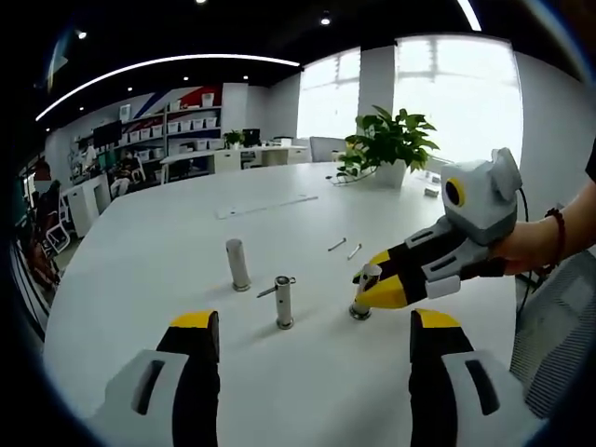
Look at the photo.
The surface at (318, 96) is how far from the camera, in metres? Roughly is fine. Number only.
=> 3.43
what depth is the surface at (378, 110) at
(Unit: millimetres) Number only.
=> 710
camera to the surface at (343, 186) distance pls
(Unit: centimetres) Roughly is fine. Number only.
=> 72
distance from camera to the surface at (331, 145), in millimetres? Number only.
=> 1754
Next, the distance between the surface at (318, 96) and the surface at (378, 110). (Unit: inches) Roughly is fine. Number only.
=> 137
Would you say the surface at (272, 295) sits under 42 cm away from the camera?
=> Yep
